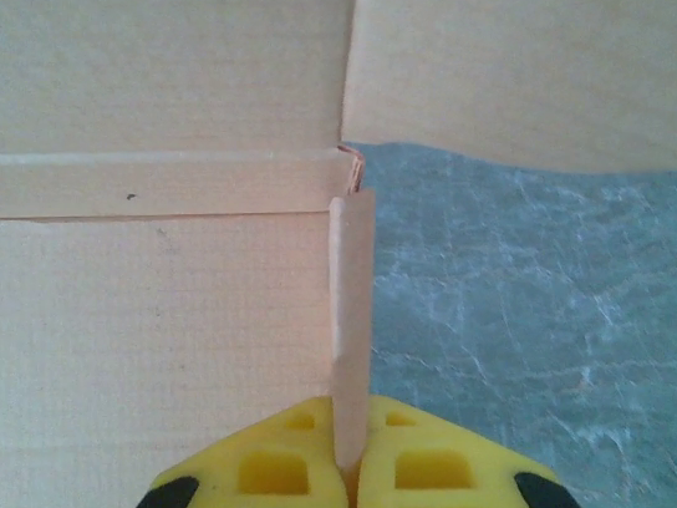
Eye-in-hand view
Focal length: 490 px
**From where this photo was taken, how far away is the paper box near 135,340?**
About 11.6cm

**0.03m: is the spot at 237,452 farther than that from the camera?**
Yes

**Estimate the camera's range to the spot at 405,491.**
About 6.2cm

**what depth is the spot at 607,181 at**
About 31.2cm

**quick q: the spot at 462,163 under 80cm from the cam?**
Yes

